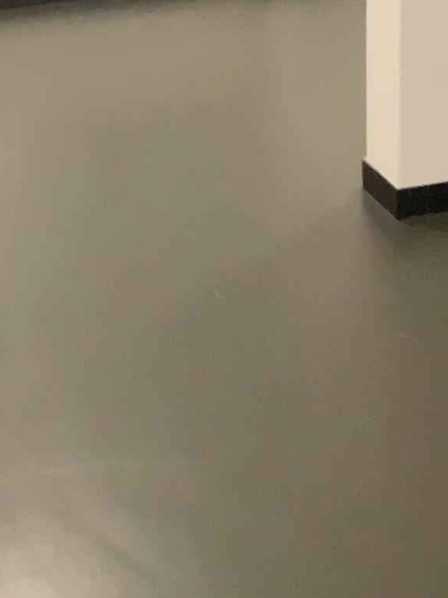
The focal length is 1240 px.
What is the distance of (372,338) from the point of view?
3.05 metres

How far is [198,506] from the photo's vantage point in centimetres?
246

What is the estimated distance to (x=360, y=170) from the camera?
413cm

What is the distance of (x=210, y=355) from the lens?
9.84 ft

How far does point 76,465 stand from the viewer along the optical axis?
2610 mm

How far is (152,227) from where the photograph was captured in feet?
12.2

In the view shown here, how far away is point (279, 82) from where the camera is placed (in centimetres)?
500

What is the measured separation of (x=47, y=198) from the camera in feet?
13.1
